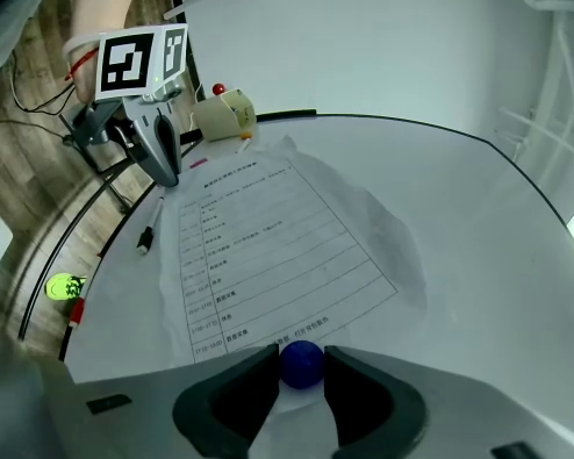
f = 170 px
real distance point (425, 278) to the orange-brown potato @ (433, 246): Not in the image.
